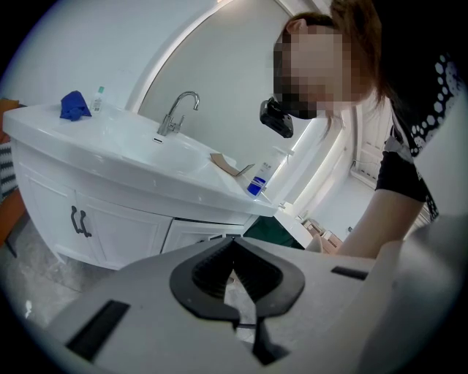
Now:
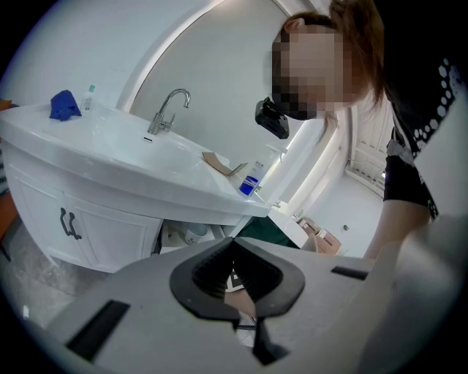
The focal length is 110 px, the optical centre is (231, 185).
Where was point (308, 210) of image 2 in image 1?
[313, 212]
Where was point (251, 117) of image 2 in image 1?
[256, 117]
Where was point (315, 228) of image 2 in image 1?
[320, 229]
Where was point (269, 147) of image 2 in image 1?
[276, 149]
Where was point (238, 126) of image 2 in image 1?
[244, 127]
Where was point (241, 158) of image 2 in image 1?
[248, 159]
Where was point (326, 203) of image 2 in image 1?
[331, 204]
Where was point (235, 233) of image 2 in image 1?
[242, 233]
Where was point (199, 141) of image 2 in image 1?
[207, 142]
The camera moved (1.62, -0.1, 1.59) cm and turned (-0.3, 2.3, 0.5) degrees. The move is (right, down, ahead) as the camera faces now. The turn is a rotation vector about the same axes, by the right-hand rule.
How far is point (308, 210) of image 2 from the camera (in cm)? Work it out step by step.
In image 1: (313, 212)
Lens distortion: too large to triangulate
Estimated depth ≈ 262.7 cm
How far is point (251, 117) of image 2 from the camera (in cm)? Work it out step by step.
In image 1: (256, 117)
Lens distortion: too large to triangulate
Estimated depth ≈ 90.2 cm
